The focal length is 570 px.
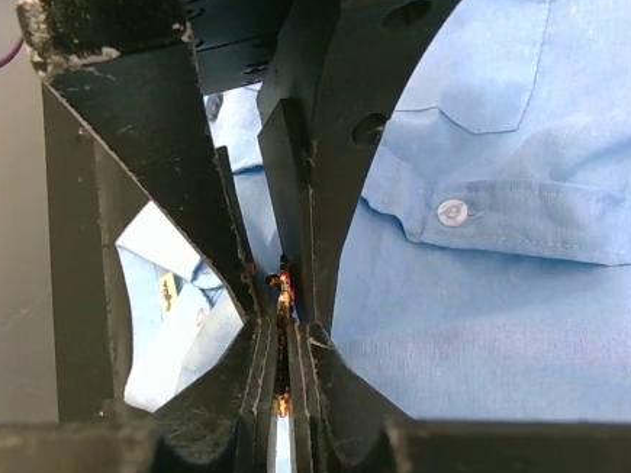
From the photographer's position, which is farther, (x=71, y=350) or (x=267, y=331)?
(x=71, y=350)

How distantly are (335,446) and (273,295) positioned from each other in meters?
0.08

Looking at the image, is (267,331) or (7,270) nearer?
(267,331)

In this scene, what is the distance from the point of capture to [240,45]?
0.382 ft

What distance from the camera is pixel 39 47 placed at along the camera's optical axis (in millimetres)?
71

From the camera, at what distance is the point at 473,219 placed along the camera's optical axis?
0.783 feet

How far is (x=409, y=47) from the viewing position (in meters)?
0.09

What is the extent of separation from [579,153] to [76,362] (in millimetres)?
388

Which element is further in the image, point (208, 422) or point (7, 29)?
point (7, 29)

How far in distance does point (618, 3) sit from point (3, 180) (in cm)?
53.6

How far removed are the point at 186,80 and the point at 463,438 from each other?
6.6cm

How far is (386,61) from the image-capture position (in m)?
0.10

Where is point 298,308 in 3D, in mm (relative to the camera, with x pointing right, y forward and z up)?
(-5, 157, -20)

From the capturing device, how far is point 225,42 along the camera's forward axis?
0.371ft

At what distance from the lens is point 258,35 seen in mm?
113

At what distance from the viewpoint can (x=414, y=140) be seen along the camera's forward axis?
259mm

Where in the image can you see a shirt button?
[448,211]

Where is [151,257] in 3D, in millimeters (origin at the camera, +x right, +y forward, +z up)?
(-119, 410, -15)
